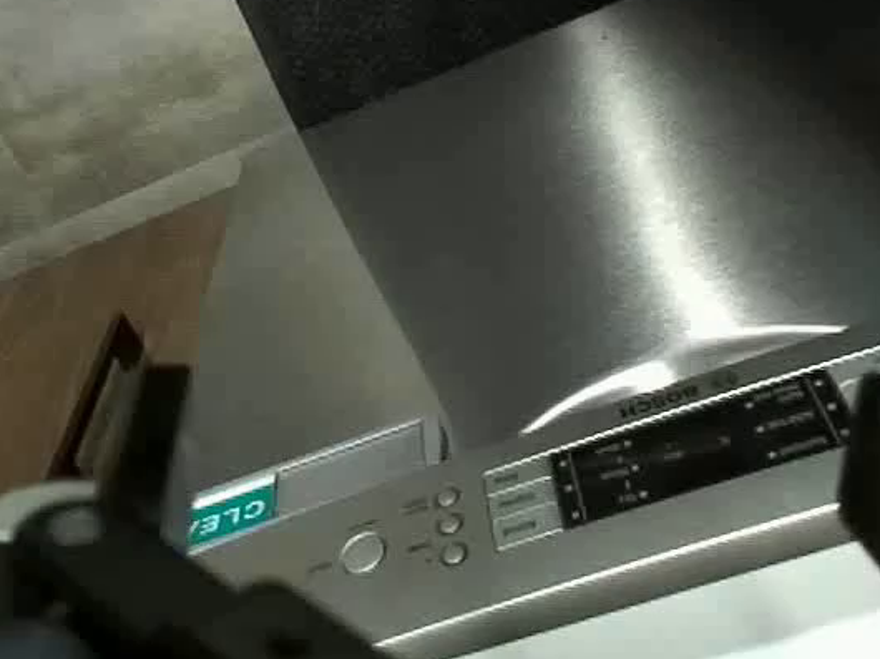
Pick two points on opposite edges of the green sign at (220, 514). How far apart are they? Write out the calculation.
Physical size: about 4.8 cm
Opposite edges: (190, 524), (275, 496)
Apparent size = sqrt((275 - 190)^2 + (524 - 496)^2) = 89 px
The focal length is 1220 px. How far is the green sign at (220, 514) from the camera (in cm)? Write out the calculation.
Distance = focal length * physical size / apparent size = 1220 * 4.8 / 89 = 65.8 cm
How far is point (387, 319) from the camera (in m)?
0.75
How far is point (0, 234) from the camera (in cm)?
133.3
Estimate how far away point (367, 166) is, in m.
1.00
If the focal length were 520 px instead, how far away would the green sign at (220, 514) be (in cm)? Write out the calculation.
Distance = focal length * physical size / apparent size = 520 * 4.8 / 89 = 28.0 cm
